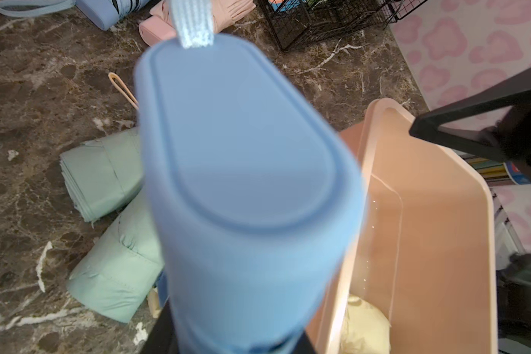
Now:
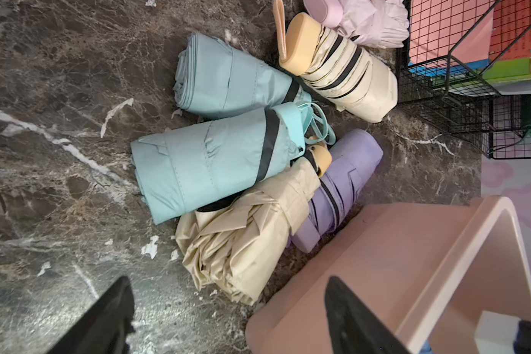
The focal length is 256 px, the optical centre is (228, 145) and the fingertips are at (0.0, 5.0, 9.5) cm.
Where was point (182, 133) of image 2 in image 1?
[100, 246]
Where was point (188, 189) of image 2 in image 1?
[134, 281]
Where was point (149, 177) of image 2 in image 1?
[93, 299]
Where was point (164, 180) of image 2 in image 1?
[108, 291]
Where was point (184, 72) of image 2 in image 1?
[72, 196]
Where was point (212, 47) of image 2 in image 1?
[83, 156]
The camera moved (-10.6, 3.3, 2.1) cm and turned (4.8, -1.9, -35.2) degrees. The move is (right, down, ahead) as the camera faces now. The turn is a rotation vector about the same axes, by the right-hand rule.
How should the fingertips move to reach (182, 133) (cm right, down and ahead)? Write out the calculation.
Same point in image 1: (100, 246)
Lens distortion: small
With the camera's turn undone = (100, 246) rotated by (-4.8, 1.9, 35.2) degrees = (66, 176)
Shift in x = 66 - 182 = -116 px
Pixels from centre = 66 - 228 = -162 px
Depth = (focal length · move right - pixels from centre · move ahead) / shift = (256 · (-10.6) - (-162) · 2.1) / (-116) = (-2713.6 - (-340.2)) / (-116) = -2373.4 / (-116) = 20.5 cm
Right of the camera = (x - centre x) · depth / focal length = (182 - 228) · 20.5 / 256 = -3.7 cm
Down from the camera = (y - centre y) · depth / focal length = (133 - 145) · 20.5 / 256 = -1.0 cm
From the fingertips = (right, down, depth) - fingertips = (-3.7, -1.0, 20.5) - (0.0, 5.0, 9.5) = (-3.7, -6.0, 11.0) cm
Would the fingertips close on that exact spot? no
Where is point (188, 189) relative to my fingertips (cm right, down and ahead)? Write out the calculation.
Same point in image 1: (134, 281)
Lens distortion: small
With the camera's turn undone = (134, 281) rotated by (-4.8, 1.9, 35.2) degrees = (71, 226)
Shift in x = 71 - 188 = -117 px
Pixels from centre = 71 - 228 = -157 px
Depth = (focal length · move right - pixels from centre · move ahead) / shift = (256 · (-10.6) - (-157) · 2.1) / (-117) = (-2713.6 - (-329.7)) / (-117) = -2383.9 / (-117) = 20.4 cm
Right of the camera ≈ -3.1 cm
Down from the camera ≈ 3.3 cm
From the fingertips = (right, down, depth) - fingertips = (-3.1, 3.3, 20.4) - (0.0, 5.0, 9.5) = (-3.1, -1.7, 10.9) cm
Would the fingertips close on that exact spot? no
